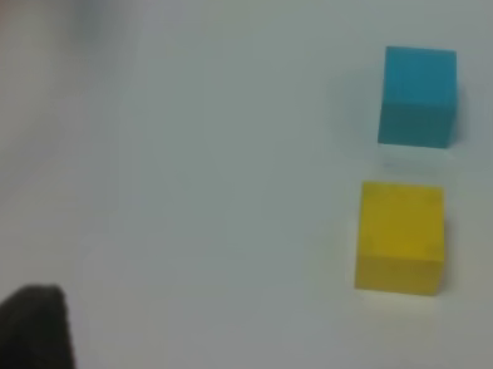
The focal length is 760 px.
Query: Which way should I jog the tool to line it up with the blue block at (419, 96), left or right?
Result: right
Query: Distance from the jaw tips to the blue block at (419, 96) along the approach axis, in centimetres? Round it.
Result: about 29 cm
